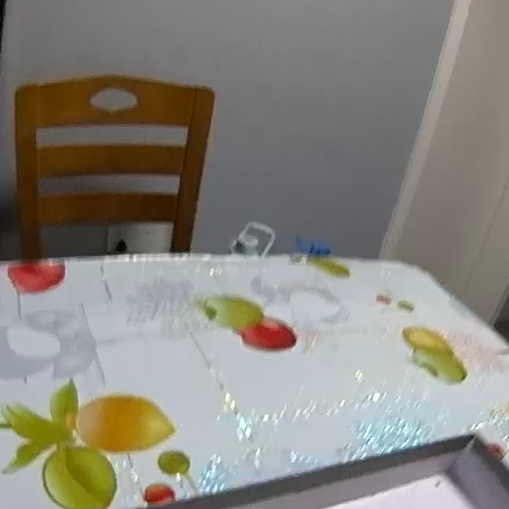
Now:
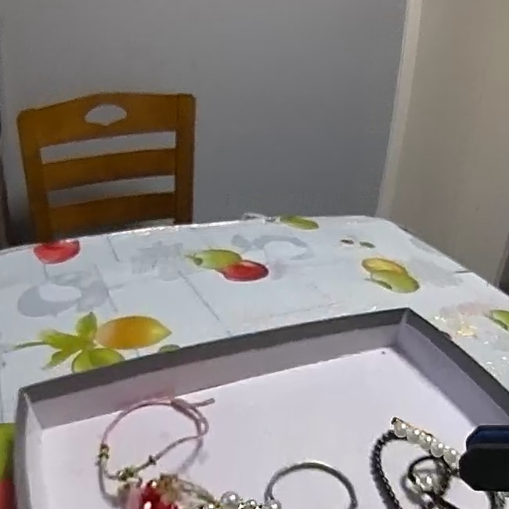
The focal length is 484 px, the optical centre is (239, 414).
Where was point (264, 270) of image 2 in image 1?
[291, 336]
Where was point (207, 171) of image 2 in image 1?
[216, 174]
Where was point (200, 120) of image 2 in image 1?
[215, 119]
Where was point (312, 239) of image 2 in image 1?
[344, 292]
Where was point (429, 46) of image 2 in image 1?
[465, 71]
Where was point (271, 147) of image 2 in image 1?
[286, 156]
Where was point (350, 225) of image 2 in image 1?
[385, 276]
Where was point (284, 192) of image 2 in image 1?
[293, 205]
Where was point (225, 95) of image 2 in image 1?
[245, 94]
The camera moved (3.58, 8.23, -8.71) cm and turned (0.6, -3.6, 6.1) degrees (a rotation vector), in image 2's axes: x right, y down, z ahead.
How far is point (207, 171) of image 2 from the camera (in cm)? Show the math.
Same point in image 1: (216, 174)
Lens distortion: too large to triangulate
Estimated depth ~ 132.2 cm
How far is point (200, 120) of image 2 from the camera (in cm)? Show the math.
Same point in image 1: (215, 119)
Lens distortion: too large to triangulate
Estimated depth ~ 120.7 cm
